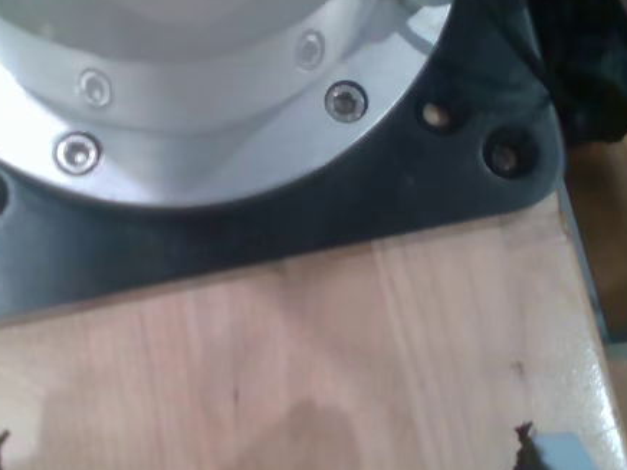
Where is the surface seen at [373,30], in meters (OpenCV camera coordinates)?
(0.012, -0.041, 0.175)

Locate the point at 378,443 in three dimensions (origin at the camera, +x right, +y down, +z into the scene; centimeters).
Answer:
(1.3, 4.2, 18.0)

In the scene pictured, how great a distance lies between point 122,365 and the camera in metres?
0.18

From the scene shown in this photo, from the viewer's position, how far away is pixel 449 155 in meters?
0.18

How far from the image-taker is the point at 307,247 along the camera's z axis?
179 mm

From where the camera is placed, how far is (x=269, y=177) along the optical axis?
17.0cm

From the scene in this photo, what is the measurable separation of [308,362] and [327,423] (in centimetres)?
1.3

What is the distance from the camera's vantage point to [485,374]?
18.4cm

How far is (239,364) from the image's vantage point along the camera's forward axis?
18.0 cm

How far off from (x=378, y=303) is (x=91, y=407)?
62 millimetres

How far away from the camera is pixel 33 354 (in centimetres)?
17.6

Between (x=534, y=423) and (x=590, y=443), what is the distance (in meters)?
0.01

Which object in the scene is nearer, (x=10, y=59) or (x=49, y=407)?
(x=10, y=59)

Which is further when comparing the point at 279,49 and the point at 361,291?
the point at 361,291

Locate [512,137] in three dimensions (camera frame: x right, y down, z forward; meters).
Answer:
(0.042, -0.021, 0.189)

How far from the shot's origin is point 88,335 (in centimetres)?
17.8

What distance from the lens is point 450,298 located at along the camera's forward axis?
7.31 inches

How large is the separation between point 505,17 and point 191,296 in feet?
0.29
